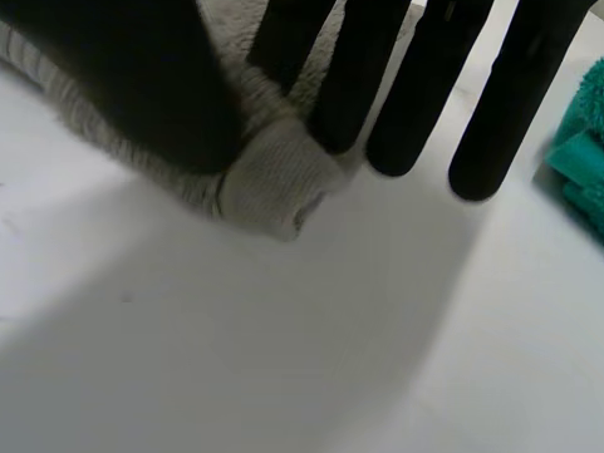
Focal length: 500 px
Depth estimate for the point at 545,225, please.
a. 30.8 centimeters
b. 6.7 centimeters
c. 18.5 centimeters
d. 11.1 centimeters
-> c. 18.5 centimeters
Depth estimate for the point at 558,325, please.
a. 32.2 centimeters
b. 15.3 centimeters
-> b. 15.3 centimeters
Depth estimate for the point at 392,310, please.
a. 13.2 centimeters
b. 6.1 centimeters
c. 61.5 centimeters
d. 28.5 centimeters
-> a. 13.2 centimeters
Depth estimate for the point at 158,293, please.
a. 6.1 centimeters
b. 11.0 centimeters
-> b. 11.0 centimeters
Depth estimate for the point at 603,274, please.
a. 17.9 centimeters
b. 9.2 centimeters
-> a. 17.9 centimeters
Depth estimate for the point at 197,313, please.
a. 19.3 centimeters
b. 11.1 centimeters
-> b. 11.1 centimeters
